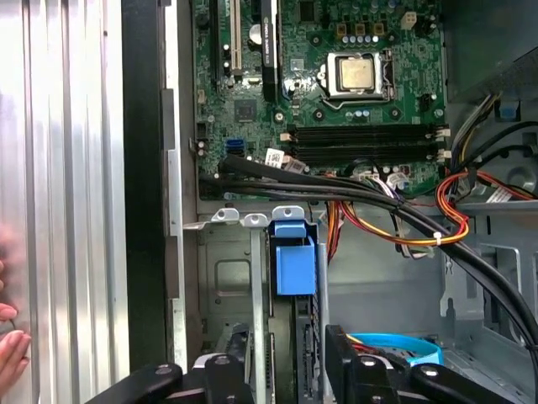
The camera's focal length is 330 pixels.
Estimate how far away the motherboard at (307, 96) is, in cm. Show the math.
Physical span ≈ 24.4 cm
Edges: (195, 96), (444, 96)
Span in the image = 444 - 195 = 249 px
Distance from the camera = focal length · physical span / span in the image = 330 · 24.4 / 249 = 32.3 cm
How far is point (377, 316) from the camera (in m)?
0.33
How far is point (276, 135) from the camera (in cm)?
32.0
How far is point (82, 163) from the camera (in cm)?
33.8
